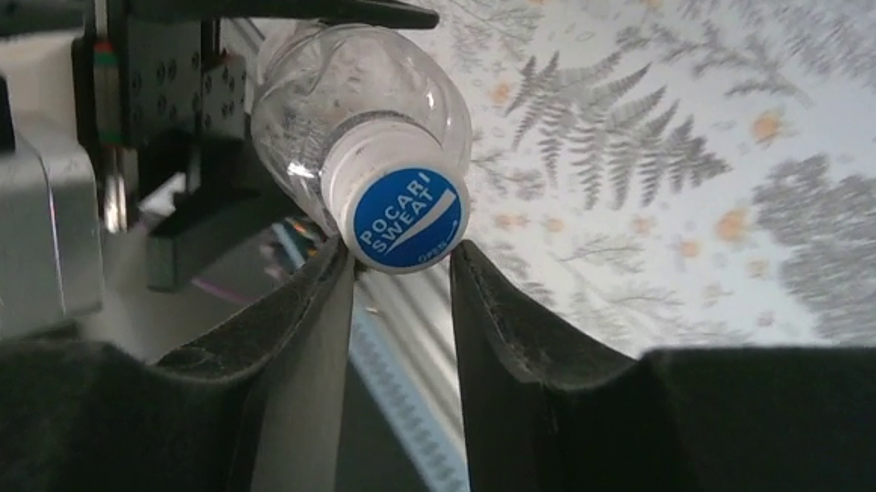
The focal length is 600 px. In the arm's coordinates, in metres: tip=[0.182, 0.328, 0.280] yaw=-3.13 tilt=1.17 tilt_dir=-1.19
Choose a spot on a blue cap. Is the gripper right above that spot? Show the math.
Blue cap: at (405, 219)
Where the gripper would land: (692, 261)
Gap right in the picture ~ 0.017 m (as if seen from straight overhead; perspective puts the point's pixel left of the landing spot)
Gap up in the picture ~ 0.005 m
Picture right, in the arm's axes = (cos(yaw), sin(yaw)) = (cos(-3.13), sin(-3.13)) = (-1.000, -0.012)
Picture up, in the arm's axes = (-sin(yaw), cos(yaw)) = (0.012, -1.000)
Move = gap right * picture right + gap up * picture up = 0.017 * (-1.000, -0.012) + 0.005 * (0.012, -1.000) = (-0.017, -0.005) m
Target = tip + move = (0.182, 0.328) + (-0.017, -0.005) = (0.165, 0.323) m
Distance to move = sqrt((-0.017)**2 + (-0.005)**2) = 0.018 m
Lined up (within 0.02 m)? 0.018 < 0.02, so yes
